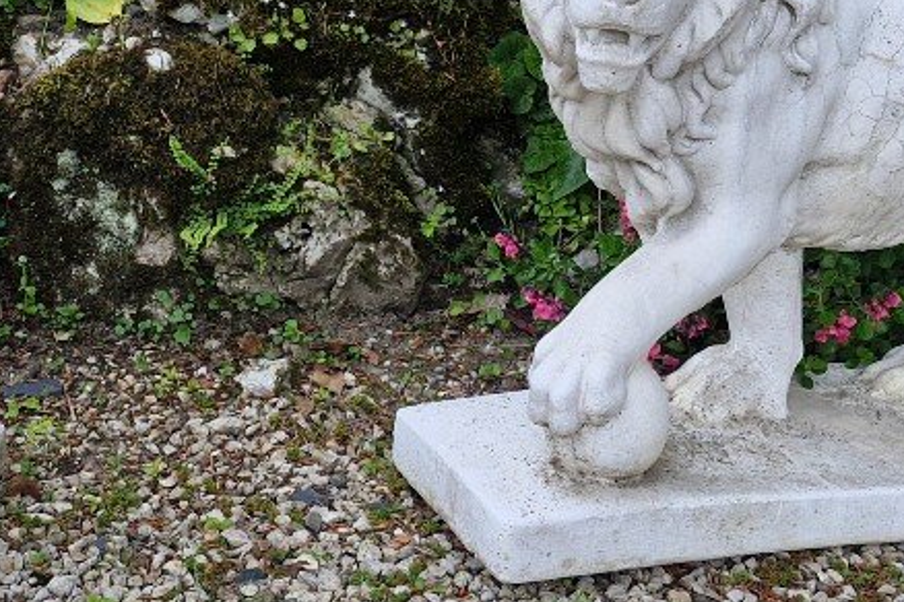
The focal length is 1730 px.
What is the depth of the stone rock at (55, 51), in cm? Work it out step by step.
Edge pixels: (11, 44), (91, 44)
Actual size ≈ 15.8 cm
Size in pixels = 91 - 11 = 80 px
Depth = focal length * actual size / size in pixels = 1730 * 15.8 / 80 = 341.7 cm
